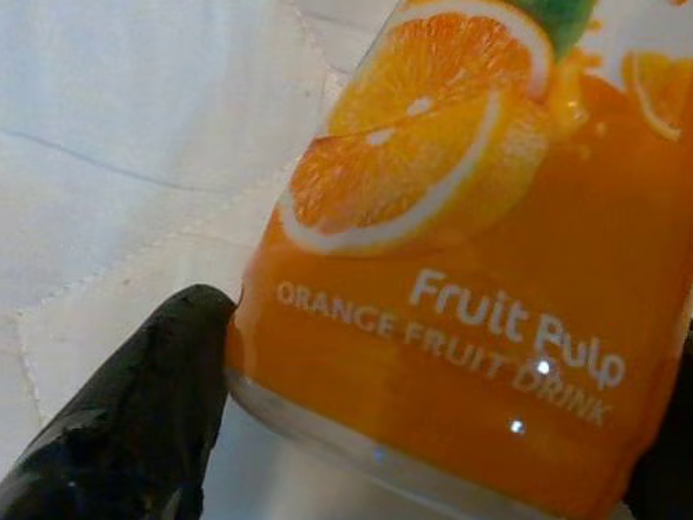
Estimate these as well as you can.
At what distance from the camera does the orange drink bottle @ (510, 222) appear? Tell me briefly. It's about 65 mm away.
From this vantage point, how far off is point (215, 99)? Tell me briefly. I'd estimate 126 mm.
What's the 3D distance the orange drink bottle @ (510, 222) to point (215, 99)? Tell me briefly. Close to 83 mm.
